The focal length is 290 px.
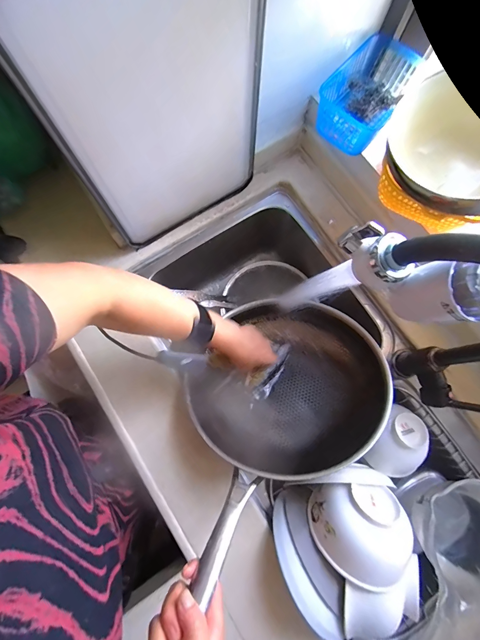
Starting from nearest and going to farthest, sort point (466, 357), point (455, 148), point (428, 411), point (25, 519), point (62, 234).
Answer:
1. point (25, 519)
2. point (466, 357)
3. point (455, 148)
4. point (428, 411)
5. point (62, 234)

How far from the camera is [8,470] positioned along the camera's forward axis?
182 mm

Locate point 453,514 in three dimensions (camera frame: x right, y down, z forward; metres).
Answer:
(0.357, 0.324, 0.486)

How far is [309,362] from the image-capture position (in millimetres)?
570

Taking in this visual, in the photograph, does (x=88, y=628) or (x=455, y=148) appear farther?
(x=455, y=148)

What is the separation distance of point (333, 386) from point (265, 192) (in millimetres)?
405

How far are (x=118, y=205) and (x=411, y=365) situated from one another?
55.0cm

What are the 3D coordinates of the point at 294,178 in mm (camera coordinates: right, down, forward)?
(110, -288, 593)

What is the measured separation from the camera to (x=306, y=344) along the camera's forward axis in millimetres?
588

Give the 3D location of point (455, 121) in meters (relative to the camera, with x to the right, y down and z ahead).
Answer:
(0.311, -0.287, 0.421)

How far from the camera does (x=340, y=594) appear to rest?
39.1cm

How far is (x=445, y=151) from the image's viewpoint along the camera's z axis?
0.439m

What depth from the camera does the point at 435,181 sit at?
0.454 metres

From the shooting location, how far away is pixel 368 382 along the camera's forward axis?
0.508 meters

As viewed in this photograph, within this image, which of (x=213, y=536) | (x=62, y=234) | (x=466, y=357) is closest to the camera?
(x=213, y=536)

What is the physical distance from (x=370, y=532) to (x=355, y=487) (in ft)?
0.174

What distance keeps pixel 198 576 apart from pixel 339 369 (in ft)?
1.223

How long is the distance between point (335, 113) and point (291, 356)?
42.3cm

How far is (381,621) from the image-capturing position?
0.388m

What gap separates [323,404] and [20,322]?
453mm

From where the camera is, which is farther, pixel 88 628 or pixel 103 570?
pixel 103 570

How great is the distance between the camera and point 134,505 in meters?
0.471
